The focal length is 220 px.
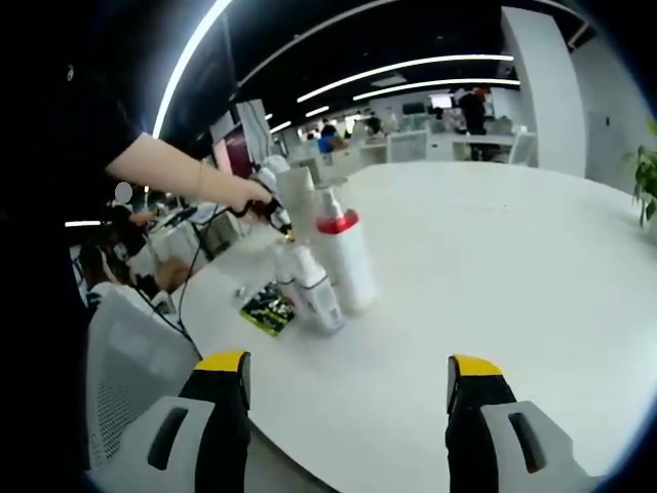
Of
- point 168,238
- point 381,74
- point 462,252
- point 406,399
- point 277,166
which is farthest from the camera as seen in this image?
point 381,74

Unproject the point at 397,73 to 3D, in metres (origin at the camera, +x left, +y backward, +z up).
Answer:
(-1.324, -3.587, 4.210)

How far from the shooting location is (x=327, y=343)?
24.2 cm

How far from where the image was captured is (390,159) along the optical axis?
172.6 cm

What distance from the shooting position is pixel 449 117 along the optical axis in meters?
3.08

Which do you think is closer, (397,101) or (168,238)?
(168,238)

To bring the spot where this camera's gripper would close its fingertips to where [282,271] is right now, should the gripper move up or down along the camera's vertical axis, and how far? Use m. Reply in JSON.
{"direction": "up", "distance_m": 0.037}

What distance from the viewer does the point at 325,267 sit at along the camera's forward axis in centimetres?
24.2

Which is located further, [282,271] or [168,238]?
[168,238]

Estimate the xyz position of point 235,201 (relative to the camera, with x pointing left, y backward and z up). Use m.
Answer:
(0.197, -0.364, 0.099)

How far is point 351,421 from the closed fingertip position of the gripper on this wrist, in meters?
0.10

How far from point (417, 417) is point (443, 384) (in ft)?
0.13

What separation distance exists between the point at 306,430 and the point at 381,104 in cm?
553.8

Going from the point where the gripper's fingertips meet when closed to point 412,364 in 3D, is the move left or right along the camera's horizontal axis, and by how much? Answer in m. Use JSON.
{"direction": "right", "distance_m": 0.061}

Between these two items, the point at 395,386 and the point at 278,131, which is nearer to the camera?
the point at 395,386

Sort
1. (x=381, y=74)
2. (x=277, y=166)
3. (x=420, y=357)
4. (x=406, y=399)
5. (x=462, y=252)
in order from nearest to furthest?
(x=406, y=399), (x=420, y=357), (x=462, y=252), (x=277, y=166), (x=381, y=74)

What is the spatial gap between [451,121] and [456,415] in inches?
169.06

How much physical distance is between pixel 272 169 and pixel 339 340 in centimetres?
35.3

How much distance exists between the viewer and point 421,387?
0.541 ft

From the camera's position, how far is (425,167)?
861mm

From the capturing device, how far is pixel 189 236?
140.7 centimetres

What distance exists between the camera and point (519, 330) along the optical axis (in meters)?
0.17

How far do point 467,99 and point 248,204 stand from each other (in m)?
4.54

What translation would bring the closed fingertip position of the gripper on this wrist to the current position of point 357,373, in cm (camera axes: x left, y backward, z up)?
(-0.6, -7.1, -6.7)

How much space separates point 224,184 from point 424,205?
17.87 inches

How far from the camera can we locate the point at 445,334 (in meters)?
0.21

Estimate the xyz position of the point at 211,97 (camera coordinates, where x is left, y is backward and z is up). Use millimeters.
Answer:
(424, -473, 518)
